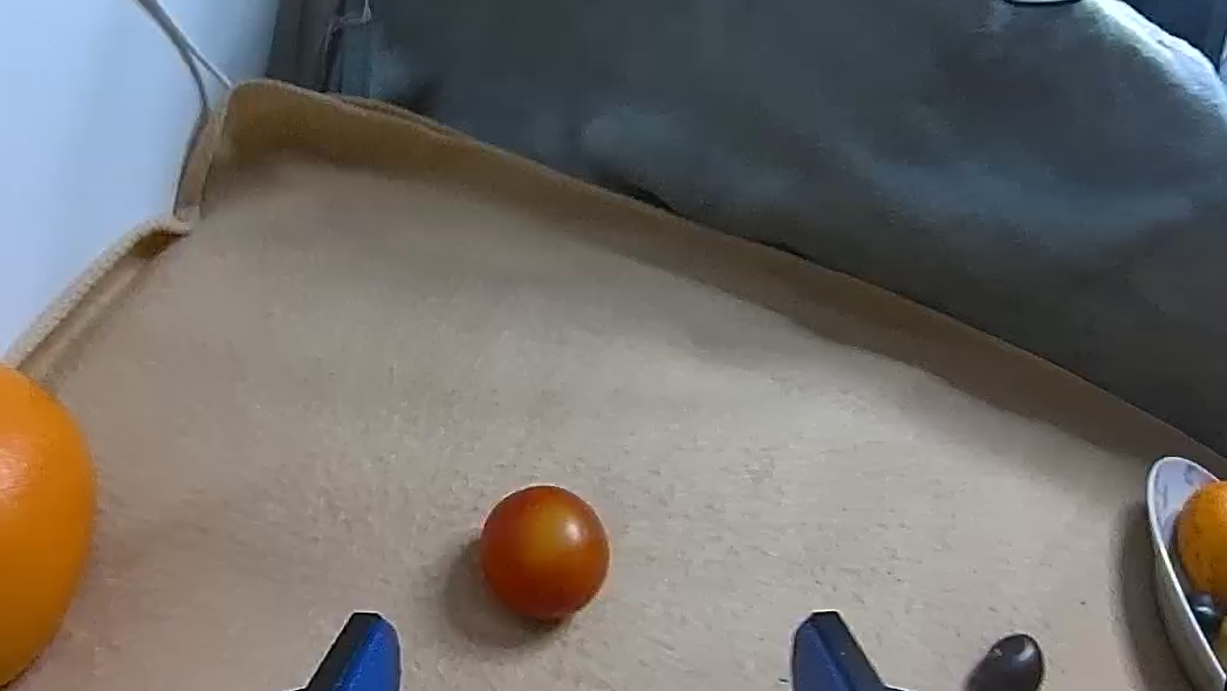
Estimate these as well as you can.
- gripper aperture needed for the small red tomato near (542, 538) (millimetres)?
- Approximately 31 mm.
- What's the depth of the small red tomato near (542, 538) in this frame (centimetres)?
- Its depth is about 16.4 cm.
